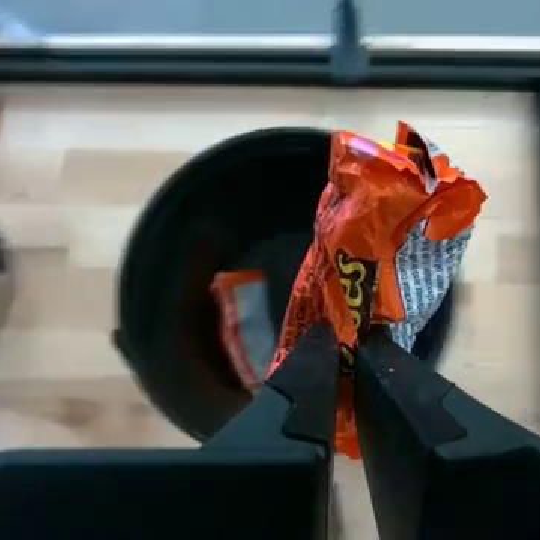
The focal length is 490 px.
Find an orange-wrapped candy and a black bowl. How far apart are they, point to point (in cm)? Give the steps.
Orange-wrapped candy: at (398, 209), depth ≈ 10.2 cm
Black bowl: at (225, 219), depth ≈ 28.2 cm
Offset across the image ≈ 6.9 cm
Depth offset = 28.2 - 10.2 = 18.0 cm
Straight-line distance = √(offset across the image² + depth offset²) = √(6.9² + 18.0²) = 19.3 cm
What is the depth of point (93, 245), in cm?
34.4
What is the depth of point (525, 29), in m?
0.364
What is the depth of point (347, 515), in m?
0.299
